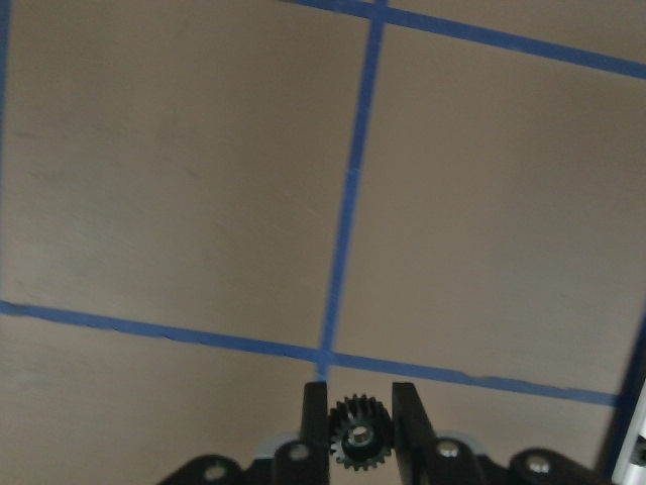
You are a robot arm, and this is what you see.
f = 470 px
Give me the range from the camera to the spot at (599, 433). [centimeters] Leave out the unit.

37.1

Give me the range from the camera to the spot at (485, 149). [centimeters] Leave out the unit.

32.9

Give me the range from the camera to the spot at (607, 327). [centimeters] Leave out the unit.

35.7

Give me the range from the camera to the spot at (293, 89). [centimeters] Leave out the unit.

31.5

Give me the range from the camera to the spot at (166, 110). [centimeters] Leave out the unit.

31.3

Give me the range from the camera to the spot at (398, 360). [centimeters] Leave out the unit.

35.2

